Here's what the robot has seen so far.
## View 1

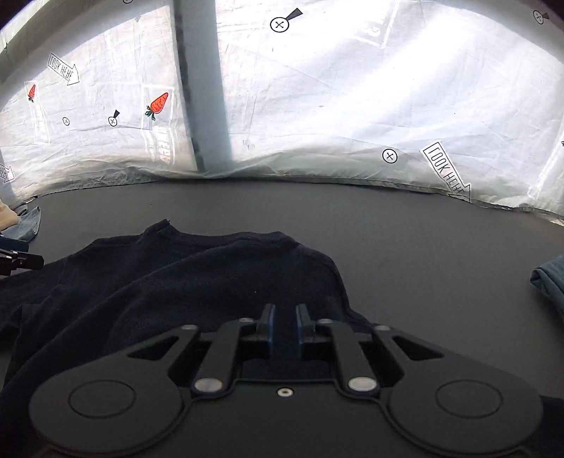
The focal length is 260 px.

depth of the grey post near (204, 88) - 0.375 m
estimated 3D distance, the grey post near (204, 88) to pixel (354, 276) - 0.385 m
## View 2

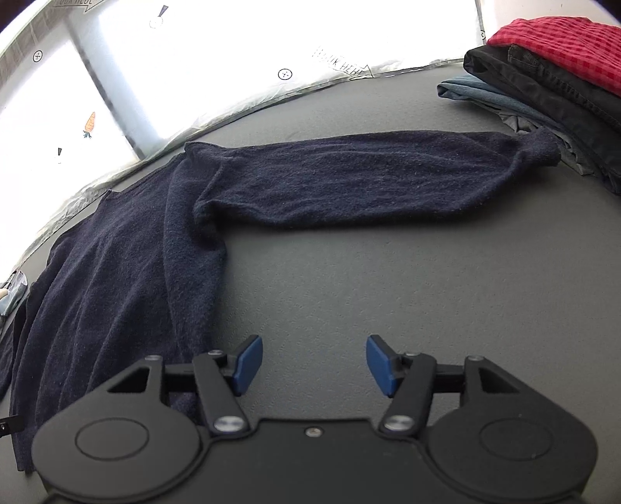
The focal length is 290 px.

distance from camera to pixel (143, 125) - 0.489 m
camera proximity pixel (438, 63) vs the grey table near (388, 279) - the grey table near (388, 279)
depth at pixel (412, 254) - 0.212 m
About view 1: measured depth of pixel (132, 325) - 0.205 m
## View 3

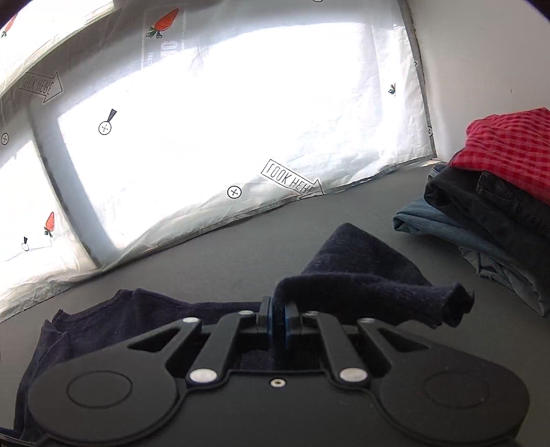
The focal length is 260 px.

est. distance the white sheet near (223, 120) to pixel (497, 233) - 0.469 m
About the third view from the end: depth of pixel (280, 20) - 0.280 m
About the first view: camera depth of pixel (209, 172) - 0.492 m
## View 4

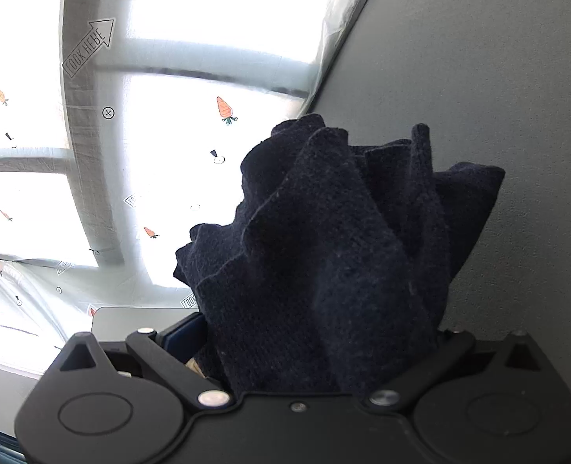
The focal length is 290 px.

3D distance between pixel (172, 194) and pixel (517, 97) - 0.744 m
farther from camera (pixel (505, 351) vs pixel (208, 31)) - pixel (208, 31)
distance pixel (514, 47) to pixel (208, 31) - 0.448 m
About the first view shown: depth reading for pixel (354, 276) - 0.319 m
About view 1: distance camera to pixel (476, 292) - 0.286 m
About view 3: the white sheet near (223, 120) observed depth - 0.439 m
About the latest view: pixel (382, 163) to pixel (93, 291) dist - 1.179 m
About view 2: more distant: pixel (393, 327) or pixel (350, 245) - pixel (350, 245)
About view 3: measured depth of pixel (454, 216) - 0.260 m
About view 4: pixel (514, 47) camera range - 0.146 m
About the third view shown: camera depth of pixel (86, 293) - 0.439 m
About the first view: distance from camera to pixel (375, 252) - 0.347 m
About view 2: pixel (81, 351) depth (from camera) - 0.216 m
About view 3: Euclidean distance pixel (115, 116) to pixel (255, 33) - 0.300 m
